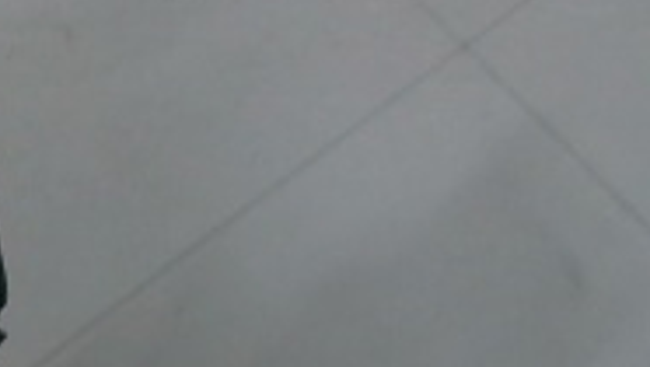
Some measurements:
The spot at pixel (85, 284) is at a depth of 13cm.
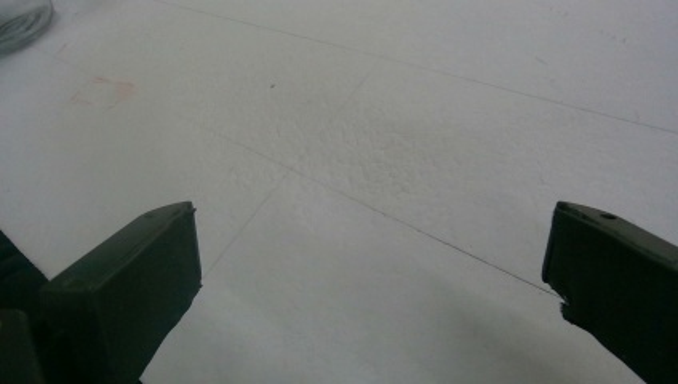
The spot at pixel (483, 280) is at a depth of 14cm.
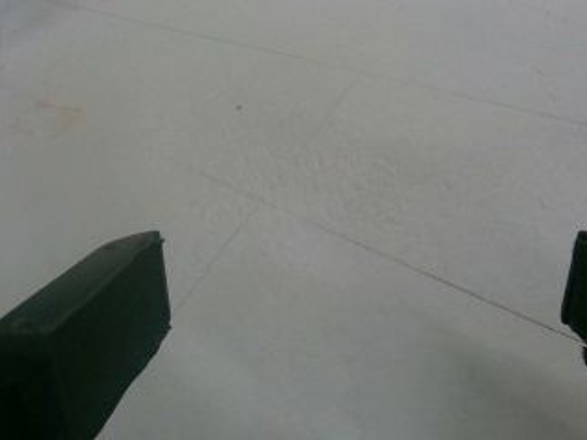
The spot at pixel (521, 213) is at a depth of 15cm.
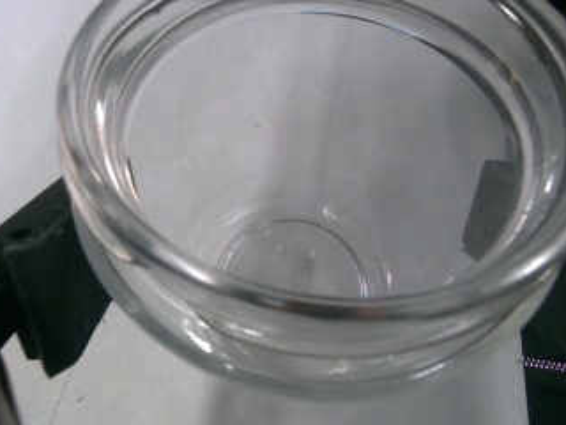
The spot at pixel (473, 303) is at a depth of 6cm.
